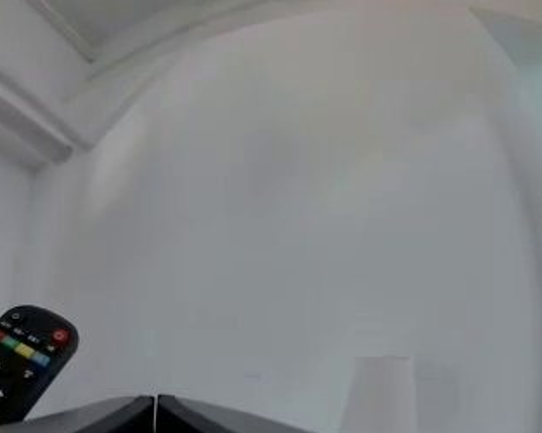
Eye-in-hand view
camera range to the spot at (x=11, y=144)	93 cm.
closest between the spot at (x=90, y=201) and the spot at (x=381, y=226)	The spot at (x=381, y=226).
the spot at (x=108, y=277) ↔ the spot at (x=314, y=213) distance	75 cm.
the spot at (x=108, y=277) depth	81 cm.
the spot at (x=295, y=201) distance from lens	84 cm.
